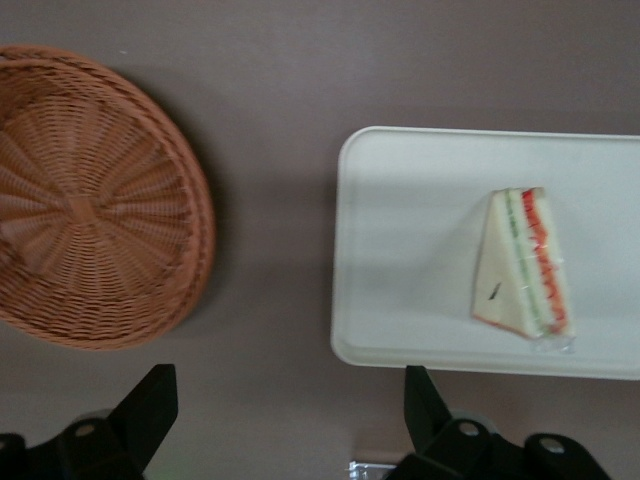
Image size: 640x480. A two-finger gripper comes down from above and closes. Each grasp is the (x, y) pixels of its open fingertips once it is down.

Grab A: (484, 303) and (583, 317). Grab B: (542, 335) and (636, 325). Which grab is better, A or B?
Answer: A

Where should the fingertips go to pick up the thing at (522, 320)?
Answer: [[489, 330], [581, 318]]

